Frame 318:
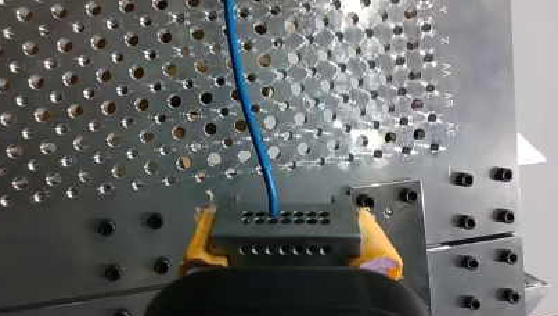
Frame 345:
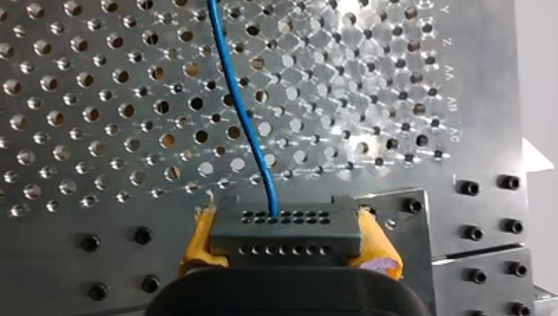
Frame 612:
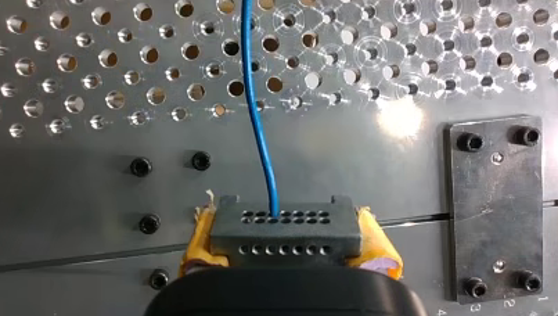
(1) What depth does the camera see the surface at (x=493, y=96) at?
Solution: Approximately 221mm.
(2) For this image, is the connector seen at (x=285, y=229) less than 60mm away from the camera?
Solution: No.
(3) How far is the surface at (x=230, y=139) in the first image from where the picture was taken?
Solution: Approximately 274mm.
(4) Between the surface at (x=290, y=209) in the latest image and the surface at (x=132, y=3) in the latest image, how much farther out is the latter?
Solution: Approximately 80mm.
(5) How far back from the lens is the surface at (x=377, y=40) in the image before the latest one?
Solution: Approximately 263mm.
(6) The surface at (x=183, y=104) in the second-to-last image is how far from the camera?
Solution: Approximately 251mm.
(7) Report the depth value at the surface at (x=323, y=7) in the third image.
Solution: Approximately 210mm.
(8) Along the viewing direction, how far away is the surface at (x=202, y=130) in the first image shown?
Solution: Approximately 270mm.
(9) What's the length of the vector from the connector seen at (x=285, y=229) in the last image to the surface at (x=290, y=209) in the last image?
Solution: Approximately 10mm.
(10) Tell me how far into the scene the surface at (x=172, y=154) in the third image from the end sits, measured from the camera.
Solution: Approximately 268mm.
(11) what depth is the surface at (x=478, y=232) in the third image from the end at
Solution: Approximately 298mm.
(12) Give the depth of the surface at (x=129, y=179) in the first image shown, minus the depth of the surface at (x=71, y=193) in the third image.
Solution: 54mm.
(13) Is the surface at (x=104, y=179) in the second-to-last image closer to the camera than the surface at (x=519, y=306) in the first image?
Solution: Yes.
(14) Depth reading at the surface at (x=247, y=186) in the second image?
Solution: Approximately 259mm.
